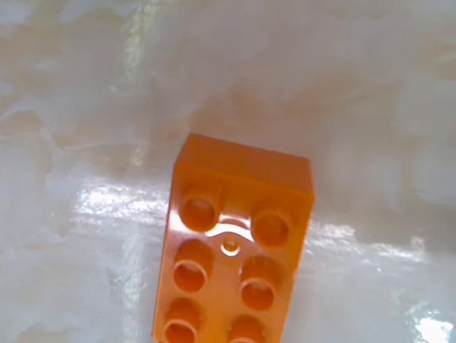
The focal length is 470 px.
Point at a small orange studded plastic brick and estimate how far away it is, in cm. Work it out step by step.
Pixel: (239, 203)
Edges: (165, 240), (296, 268)
Size in pixels = sqrt((296 - 165)**2 + (268 - 240)**2) = 134 px
Physical size ~ 3.1 cm
Depth = focal length * physical size / size in pixels = 470 * 3.1 / 134 = 10.9 cm
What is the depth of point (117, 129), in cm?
12.8
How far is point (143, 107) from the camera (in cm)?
12.5
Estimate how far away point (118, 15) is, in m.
0.12
